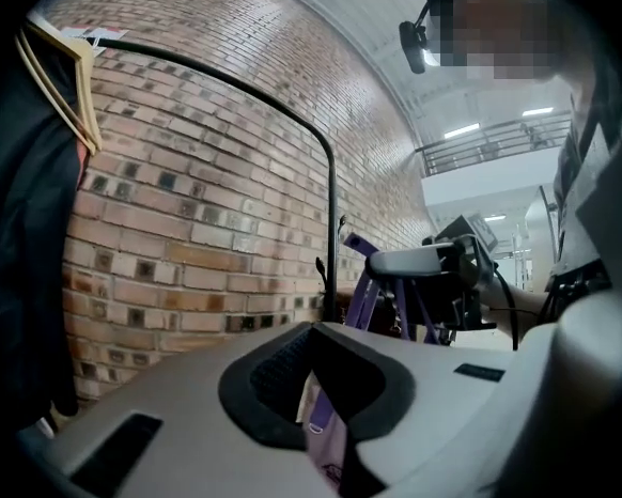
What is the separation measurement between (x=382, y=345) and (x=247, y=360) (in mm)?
68

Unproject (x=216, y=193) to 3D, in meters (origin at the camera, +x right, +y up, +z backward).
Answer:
(-0.285, 0.164, -0.431)

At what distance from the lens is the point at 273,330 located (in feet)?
0.32

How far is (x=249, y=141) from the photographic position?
1.648 feet

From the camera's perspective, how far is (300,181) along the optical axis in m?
0.66

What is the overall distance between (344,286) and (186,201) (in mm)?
752

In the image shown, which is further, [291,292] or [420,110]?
[420,110]

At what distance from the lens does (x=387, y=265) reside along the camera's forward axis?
153 millimetres

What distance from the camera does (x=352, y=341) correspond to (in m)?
0.08

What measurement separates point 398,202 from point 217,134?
1.65 metres

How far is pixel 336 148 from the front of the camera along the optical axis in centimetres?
85.2

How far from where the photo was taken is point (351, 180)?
927 mm

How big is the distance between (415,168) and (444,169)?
1.08 m

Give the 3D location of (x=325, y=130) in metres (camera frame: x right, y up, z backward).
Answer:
(0.083, 0.684, -0.802)

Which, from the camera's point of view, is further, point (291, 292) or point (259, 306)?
point (291, 292)

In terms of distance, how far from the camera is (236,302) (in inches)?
17.92

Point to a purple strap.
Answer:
(324, 410)

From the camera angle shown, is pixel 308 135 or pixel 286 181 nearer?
pixel 286 181

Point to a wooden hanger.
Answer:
(86,89)
